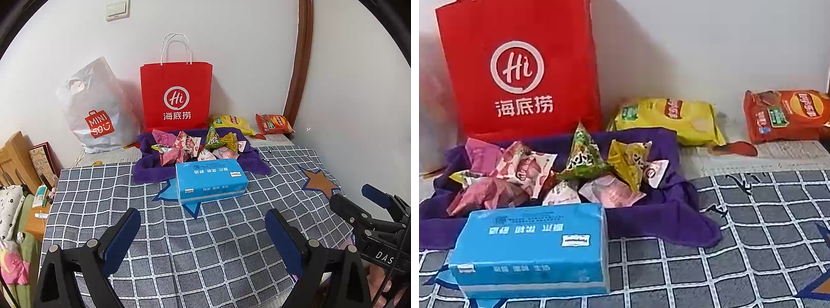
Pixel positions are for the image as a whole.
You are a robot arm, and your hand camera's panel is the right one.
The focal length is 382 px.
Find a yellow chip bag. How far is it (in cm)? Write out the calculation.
Location: (669, 116)
Opposite edges: (613, 116), (719, 126)
Span in pixels = √((719 - 613)² + (126 - 116)²) = 106 px
True span ≈ 17.5 cm
Distance = focal length · true span / span in pixels = 382 · 17.5 / 106 = 63.1 cm
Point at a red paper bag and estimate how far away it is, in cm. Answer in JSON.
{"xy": [523, 59], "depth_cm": 51.5}
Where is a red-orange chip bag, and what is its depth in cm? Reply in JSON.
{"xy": [795, 116], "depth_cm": 62.5}
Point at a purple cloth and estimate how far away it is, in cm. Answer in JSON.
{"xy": [671, 218], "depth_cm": 42.5}
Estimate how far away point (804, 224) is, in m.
0.441
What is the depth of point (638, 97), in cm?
67.9
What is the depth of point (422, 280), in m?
0.385
